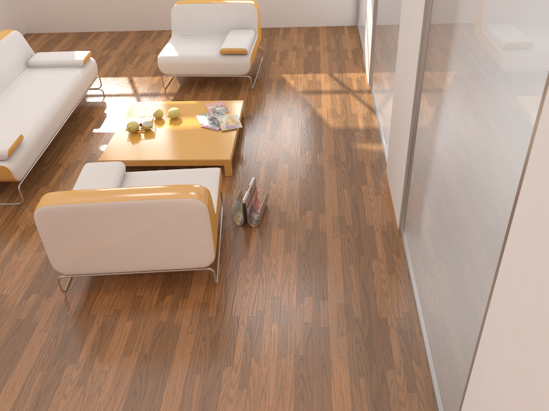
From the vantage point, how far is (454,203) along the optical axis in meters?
2.21

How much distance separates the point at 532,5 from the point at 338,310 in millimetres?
1949

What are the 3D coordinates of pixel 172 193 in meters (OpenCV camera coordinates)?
(-0.53, -0.06, 2.81)

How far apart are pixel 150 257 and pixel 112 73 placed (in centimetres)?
350

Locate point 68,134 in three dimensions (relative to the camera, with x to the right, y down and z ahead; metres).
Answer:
(-1.81, -0.63, 4.78)

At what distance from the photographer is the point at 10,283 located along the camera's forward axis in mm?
3282

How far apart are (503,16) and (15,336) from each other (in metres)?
2.78

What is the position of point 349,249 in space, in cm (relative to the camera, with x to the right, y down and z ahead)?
(47, 27, 340)

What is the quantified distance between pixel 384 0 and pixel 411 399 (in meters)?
3.10

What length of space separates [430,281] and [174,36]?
4092mm

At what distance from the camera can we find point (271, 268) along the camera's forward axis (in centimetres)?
328

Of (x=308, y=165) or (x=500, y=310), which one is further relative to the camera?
(x=308, y=165)

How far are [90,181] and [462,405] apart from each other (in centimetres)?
243

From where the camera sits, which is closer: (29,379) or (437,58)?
(437,58)

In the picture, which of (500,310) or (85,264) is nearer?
(500,310)

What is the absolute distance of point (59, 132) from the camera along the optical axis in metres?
4.82

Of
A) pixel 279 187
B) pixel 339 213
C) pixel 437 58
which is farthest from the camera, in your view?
pixel 279 187

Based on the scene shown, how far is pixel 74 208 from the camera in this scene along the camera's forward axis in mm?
2789

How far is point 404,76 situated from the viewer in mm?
3268

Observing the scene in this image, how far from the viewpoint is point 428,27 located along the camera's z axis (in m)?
2.68

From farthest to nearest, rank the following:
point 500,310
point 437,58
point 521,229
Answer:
point 437,58
point 500,310
point 521,229

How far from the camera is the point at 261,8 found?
671 centimetres

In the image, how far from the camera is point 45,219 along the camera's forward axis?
2822 millimetres
